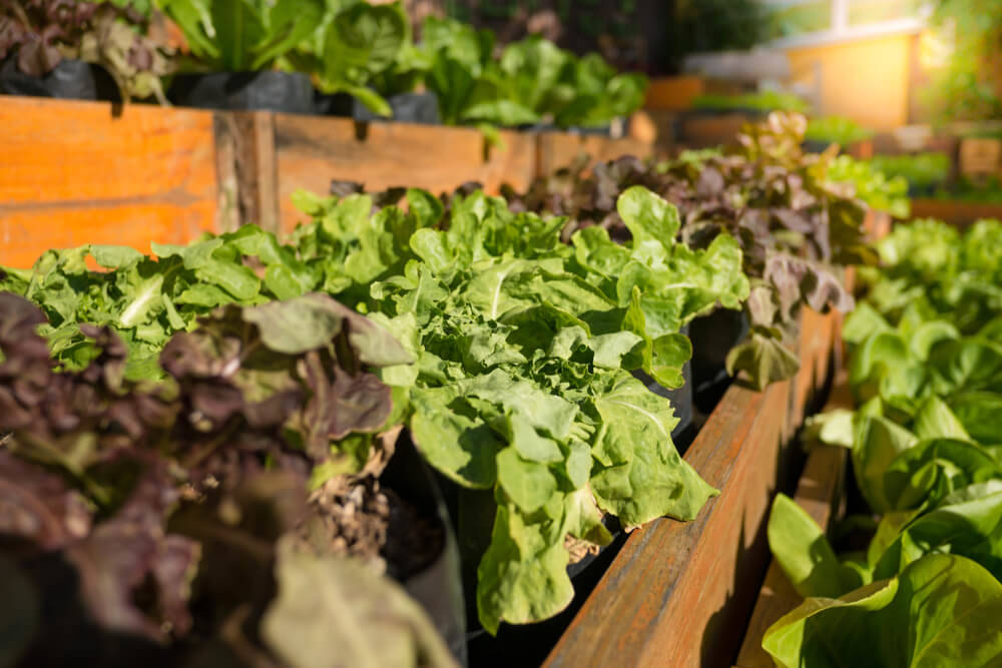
**Quick one: depth of the black plastic pot near x=244, y=91? [centimeters] A rough figure will do. Answer in JSON.**
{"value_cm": 119}

**Quick one: depth of the green leaf near x=641, y=458? [centimeters] A rough figure will do. Answer in JSON.**
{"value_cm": 62}

**Quick one: depth of the surface at x=960, y=357? [centimeters] A rough figure will do. Answer in JSON.**
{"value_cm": 126}

**Quick one: depth of the surface at x=542, y=525? [centimeters] A rough figure will do. Answer in JSON.**
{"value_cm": 57}

